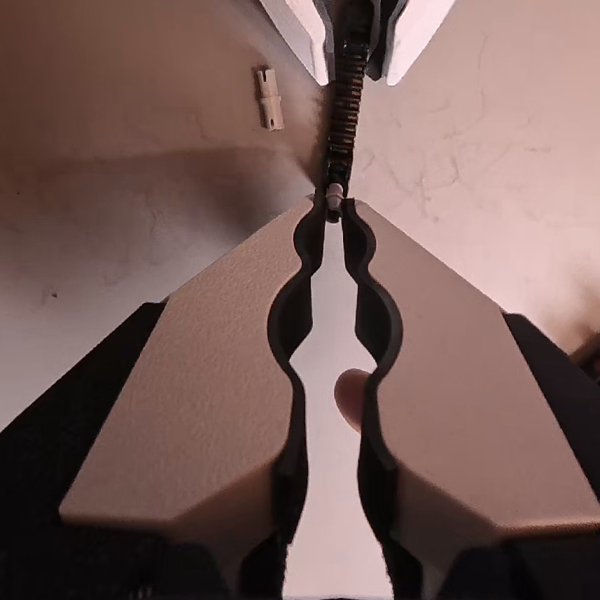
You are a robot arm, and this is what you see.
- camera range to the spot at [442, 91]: 15.4 centimetres
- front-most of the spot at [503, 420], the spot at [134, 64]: the spot at [503, 420]
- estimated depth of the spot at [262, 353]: 8.8 centimetres
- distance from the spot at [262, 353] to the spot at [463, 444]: 3.2 centimetres
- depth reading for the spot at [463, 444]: 7.3 centimetres
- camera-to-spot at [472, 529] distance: 6.6 centimetres
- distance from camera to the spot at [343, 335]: 18.0 centimetres
